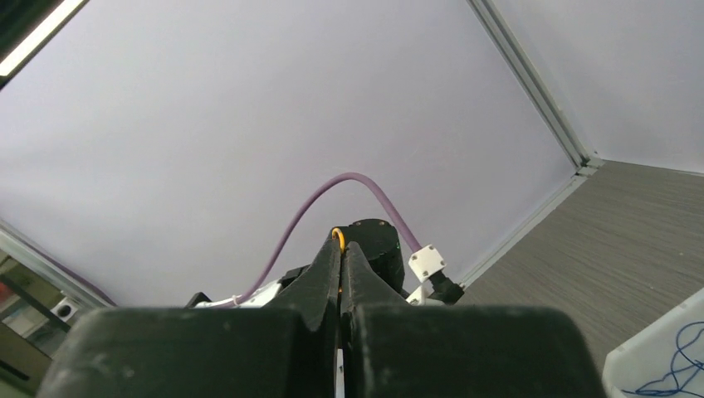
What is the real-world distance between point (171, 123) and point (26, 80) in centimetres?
25.5

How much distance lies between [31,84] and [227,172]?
0.378 m

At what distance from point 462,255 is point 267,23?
69.5cm

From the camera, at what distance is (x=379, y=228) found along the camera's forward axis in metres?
0.314

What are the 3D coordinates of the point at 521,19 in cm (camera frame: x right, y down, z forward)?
(35.1, -37.2, 71.8)

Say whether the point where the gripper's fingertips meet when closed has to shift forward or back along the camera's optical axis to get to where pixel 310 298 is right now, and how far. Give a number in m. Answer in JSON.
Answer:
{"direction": "back", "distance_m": 0.065}

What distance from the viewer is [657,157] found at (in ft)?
2.283

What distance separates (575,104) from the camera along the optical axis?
2.531 feet

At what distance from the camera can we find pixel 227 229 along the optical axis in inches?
31.10

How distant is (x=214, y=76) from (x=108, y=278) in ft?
1.610

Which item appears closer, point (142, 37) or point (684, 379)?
point (684, 379)

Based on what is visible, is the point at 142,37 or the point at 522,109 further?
the point at 522,109

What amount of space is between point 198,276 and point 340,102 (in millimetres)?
500

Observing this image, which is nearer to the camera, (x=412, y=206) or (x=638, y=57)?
(x=638, y=57)

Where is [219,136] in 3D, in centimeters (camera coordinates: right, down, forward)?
(-26.4, -13.8, 73.8)

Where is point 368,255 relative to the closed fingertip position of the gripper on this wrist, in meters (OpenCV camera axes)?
(0.020, 0.024, 0.139)

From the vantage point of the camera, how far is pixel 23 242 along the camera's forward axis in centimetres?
72.1

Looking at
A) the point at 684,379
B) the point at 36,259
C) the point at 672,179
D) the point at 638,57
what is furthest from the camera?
the point at 36,259

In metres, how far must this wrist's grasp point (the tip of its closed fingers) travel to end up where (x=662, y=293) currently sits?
0.620

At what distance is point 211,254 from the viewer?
79.8cm

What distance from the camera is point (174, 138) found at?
72.4 centimetres

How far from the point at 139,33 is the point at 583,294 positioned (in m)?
0.932

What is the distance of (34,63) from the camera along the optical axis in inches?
25.64

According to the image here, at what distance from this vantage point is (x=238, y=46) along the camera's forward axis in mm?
702

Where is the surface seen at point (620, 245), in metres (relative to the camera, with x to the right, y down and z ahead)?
(0.487, 0.074, 0.634)

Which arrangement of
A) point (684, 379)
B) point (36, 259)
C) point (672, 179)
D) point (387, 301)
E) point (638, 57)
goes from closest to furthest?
1. point (387, 301)
2. point (684, 379)
3. point (638, 57)
4. point (672, 179)
5. point (36, 259)

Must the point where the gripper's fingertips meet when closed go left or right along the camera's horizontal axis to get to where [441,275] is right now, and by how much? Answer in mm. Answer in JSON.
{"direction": "right", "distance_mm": 115}
